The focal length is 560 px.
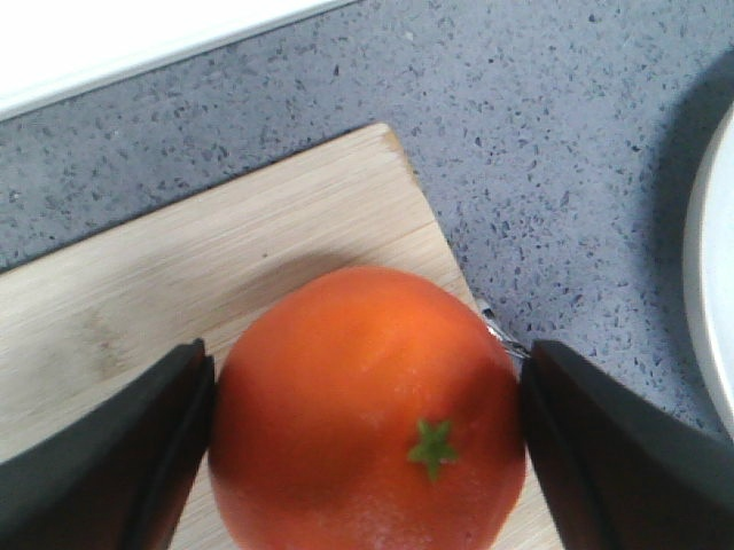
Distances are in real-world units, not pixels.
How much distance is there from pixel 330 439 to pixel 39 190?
0.387 ft

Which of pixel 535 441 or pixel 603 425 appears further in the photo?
pixel 535 441

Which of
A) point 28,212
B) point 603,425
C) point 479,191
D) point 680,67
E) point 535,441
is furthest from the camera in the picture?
point 680,67

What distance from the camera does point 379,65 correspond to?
189mm

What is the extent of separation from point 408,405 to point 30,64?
0.141 meters

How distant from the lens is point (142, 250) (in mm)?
150

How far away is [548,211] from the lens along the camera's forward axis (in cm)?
19.7

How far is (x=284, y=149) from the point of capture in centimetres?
17.8

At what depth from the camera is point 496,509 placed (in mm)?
104

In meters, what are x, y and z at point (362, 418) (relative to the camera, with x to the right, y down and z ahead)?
(-0.001, 0.029, 0.097)

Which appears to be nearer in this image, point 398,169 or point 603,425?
point 603,425

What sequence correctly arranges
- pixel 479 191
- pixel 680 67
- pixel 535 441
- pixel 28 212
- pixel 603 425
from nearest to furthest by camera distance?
pixel 603 425, pixel 535 441, pixel 28 212, pixel 479 191, pixel 680 67

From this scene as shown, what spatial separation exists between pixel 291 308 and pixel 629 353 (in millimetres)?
136

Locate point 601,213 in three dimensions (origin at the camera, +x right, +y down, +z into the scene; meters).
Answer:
(0.083, -0.013, 0.201)

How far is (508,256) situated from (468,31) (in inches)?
3.15

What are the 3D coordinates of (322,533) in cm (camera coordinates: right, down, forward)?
(-0.7, 4.7, 9.4)

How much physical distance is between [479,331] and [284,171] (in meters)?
0.076

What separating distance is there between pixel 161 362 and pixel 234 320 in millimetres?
53

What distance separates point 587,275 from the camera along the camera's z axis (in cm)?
19.7

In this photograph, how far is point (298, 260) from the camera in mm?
159

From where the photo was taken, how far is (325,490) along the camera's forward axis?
0.094m

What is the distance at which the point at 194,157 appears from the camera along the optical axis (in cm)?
17.1
